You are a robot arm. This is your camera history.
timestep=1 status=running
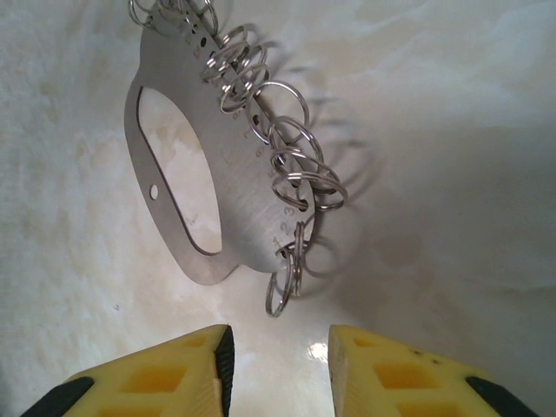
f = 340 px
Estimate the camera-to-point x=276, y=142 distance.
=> 123 millimetres.
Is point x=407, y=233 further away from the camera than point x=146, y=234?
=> No.
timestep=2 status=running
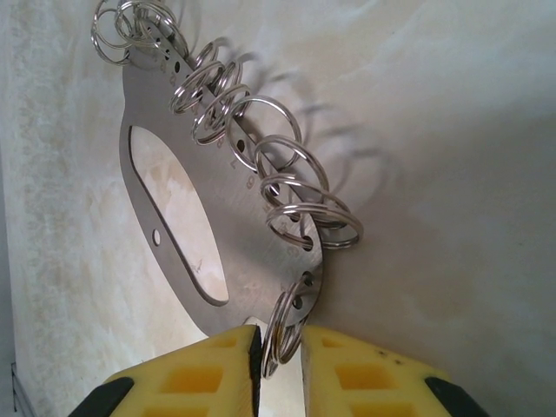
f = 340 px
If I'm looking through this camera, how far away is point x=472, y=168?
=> 65 millimetres.
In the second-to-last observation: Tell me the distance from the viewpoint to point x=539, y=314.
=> 76 millimetres.
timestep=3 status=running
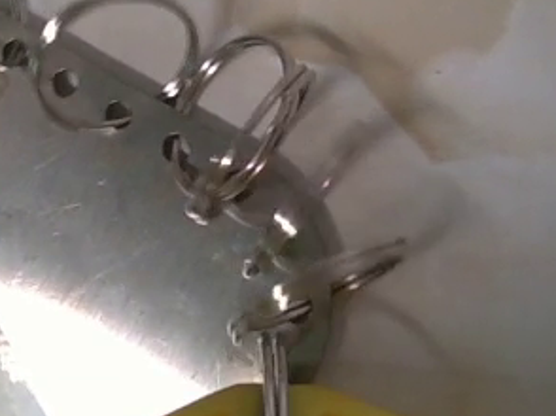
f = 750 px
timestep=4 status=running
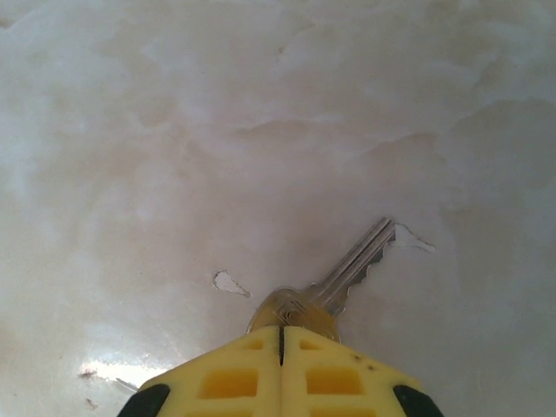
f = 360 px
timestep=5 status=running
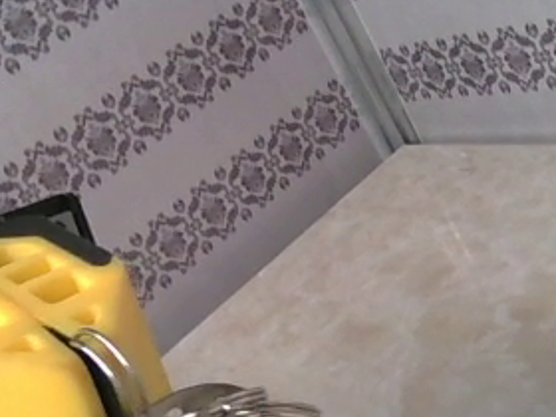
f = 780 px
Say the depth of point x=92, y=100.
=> 789 millimetres.
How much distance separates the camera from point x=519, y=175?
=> 721 millimetres.
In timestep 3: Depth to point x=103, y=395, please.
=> 105 millimetres.
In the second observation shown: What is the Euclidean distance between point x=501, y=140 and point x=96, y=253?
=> 226 millimetres.
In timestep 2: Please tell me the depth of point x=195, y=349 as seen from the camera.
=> 76 millimetres.
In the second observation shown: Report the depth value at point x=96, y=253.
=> 219 millimetres.
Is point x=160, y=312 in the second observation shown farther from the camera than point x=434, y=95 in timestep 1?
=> Yes.
